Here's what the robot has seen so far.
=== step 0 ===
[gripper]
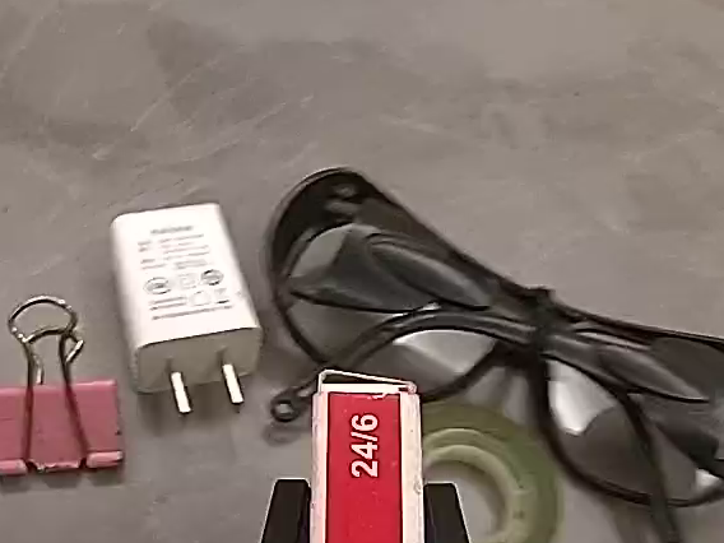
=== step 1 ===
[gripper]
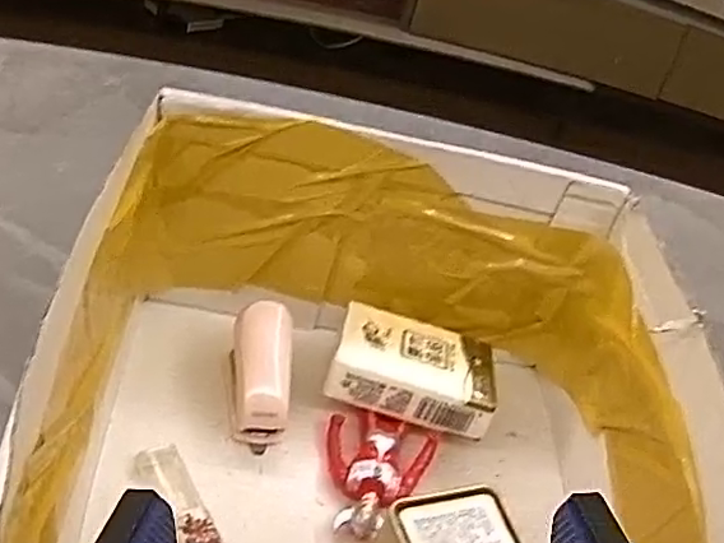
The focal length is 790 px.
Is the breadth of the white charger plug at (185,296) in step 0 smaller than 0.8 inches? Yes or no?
no
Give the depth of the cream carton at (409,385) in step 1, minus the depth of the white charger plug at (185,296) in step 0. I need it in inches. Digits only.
6.2
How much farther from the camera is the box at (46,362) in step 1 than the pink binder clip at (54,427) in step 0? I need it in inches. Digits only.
1.8
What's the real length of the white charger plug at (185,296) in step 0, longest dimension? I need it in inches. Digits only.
1.9
